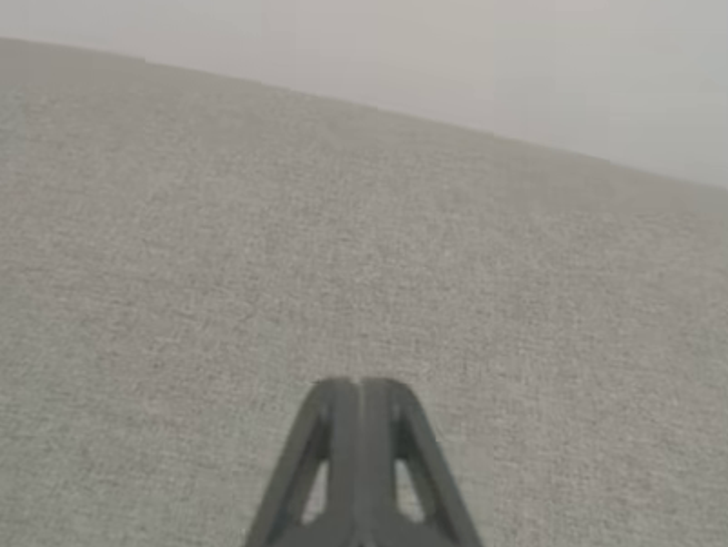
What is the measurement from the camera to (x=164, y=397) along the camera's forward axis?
272 mm

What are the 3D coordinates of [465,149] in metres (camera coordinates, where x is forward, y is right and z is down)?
(0.473, 0.053, -0.065)

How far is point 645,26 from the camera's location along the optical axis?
665 mm

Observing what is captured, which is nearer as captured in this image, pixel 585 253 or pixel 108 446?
pixel 108 446

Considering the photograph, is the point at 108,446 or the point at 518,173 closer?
the point at 108,446

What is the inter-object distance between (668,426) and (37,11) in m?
0.591

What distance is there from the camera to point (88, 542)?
0.227 m

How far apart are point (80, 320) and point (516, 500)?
15.3cm

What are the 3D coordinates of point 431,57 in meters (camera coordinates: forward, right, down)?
(0.690, 0.051, -0.165)

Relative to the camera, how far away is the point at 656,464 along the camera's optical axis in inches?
11.11

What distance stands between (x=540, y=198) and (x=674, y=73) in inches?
12.39

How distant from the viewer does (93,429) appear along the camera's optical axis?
10.11 inches

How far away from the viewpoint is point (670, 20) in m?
0.661

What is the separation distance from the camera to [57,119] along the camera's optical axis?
42.5cm

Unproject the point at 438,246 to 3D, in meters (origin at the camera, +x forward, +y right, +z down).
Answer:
(0.371, 0.031, -0.011)

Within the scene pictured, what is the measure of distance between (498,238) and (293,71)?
0.365m

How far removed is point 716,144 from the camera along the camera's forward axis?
2.320 ft

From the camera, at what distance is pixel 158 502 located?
0.788ft

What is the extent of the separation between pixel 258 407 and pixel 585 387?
0.114 meters

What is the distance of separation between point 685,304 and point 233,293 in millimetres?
185
